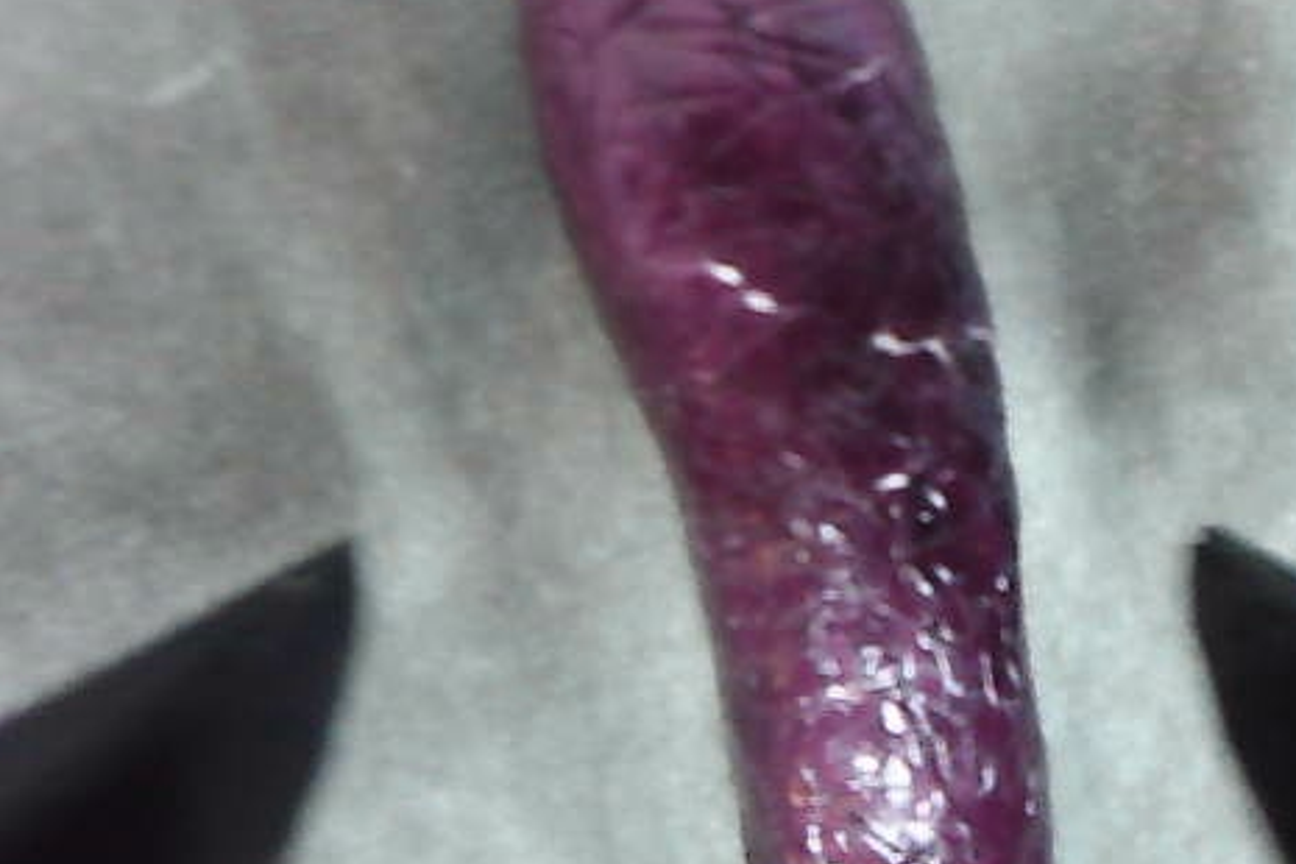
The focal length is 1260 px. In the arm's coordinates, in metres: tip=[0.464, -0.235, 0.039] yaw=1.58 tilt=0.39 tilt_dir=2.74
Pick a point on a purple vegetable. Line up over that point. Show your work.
Purple vegetable: at (815, 402)
Spot straight below the gripper: (775, 575)
Error right in the picture ≈ 0.001 m
Error up in the picture ≈ 0.019 m
Picture right, in the arm's axes = (cos(yaw), sin(yaw)) = (cos(1.58), sin(1.58)) = (-0.009, 1.000)
Picture up, in the arm's axes = (-sin(yaw), cos(yaw)) = (-1.000, -0.009)
Move = error right × picture right + error up × picture up = 0.001 × (-0.009, 1.000) + 0.019 × (-1.000, -0.009) = (-0.019, 0.001) m
New position = tip + move = (0.464, -0.235) + (-0.019, 0.001) = (0.445, -0.234) m
Length of the move = √((-0.019)² + 0.001²) = 0.019 m
Lined up to begin with (within 0.02 m)? 0.019 < 0.02, so yes
